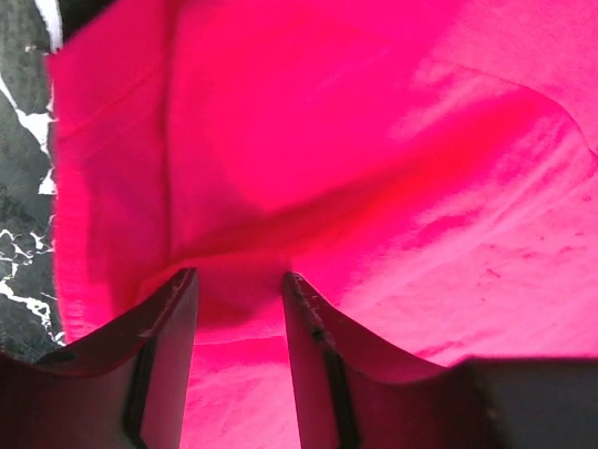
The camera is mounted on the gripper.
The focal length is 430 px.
Side offset from my fingertips to the pink cloth at (370,125)? Tell me briefly.
Close to 4 cm right.

Along the approach vector, what's the offset from the TCP to the pink cloth at (370,125)? Tell me briefly.
4 cm in the pointing direction.

